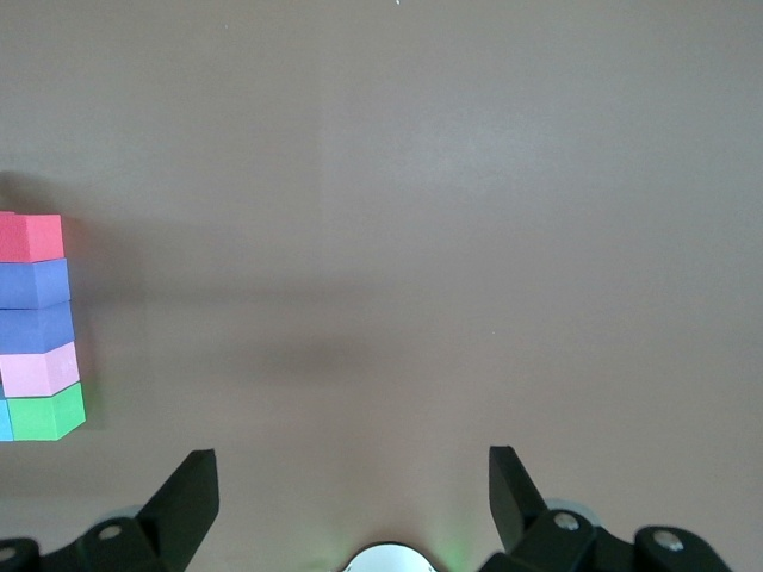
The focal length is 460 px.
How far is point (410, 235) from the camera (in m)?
0.630
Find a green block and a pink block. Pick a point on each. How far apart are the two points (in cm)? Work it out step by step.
Green block: at (38, 417), depth ≈ 61.5 cm
Pink block: at (28, 374), depth ≈ 60.4 cm
Gap in the image plane ≈ 6.0 cm
Depth gap = 61.5 − 60.4 = 1.1 cm
Straight-line distance = √(gap in the image plane² + depth gap²) = √(6.0² + 1.1²) = 6.1 cm
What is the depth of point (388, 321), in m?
0.651
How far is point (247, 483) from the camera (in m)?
0.698
